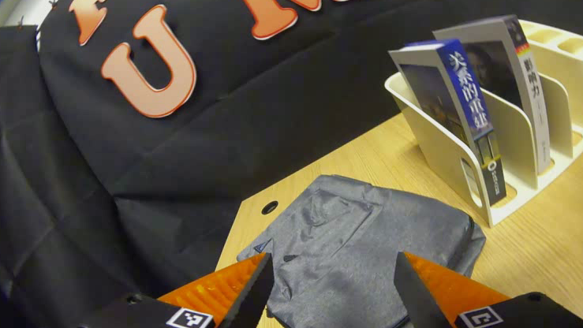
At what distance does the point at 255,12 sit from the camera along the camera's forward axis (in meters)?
0.502

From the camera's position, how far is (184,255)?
0.851 meters

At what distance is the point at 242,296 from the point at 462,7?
877 millimetres

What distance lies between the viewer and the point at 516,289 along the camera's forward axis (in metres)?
0.152

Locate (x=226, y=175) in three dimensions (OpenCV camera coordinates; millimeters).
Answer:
(-206, 42, 771)

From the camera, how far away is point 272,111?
2.172 ft

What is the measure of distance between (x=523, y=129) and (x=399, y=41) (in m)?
0.486

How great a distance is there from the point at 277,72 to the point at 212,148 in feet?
1.020

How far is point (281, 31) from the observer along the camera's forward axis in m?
0.535

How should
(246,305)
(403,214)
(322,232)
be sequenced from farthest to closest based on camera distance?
1. (322,232)
2. (403,214)
3. (246,305)

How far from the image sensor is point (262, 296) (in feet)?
0.401

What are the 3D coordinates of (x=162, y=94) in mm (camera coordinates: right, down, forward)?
(-367, -212, 616)

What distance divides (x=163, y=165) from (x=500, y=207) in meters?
0.848

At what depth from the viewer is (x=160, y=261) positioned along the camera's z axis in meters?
0.811

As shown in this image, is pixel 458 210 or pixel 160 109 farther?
pixel 160 109

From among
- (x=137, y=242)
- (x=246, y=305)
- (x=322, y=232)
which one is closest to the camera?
(x=246, y=305)

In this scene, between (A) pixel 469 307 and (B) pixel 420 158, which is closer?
(A) pixel 469 307

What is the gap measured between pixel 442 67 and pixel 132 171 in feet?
2.907

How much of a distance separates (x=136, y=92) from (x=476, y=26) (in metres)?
0.792

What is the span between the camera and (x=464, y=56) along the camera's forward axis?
19.5cm

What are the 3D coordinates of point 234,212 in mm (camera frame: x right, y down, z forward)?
(-203, 193, 860)

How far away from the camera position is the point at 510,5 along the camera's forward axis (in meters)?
0.437

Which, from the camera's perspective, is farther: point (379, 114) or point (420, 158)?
point (379, 114)
